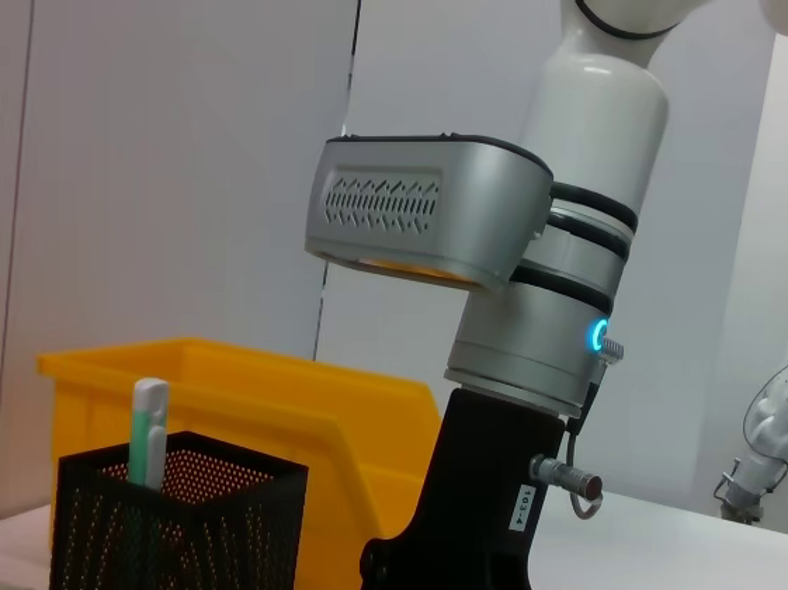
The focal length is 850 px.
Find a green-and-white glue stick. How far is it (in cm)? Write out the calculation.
Pixel: (148, 429)
Edges: (130, 432), (165, 434)
Apparent size = sqrt((165 - 130)^2 + (434 - 432)^2) = 35 px
Real size ≈ 1.4 cm
Distance from the camera = focal length * real size / apparent size = 850 * 1.4 / 35 = 34.0 cm
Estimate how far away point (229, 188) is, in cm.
71.0
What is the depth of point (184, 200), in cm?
66.0
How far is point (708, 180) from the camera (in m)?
0.780
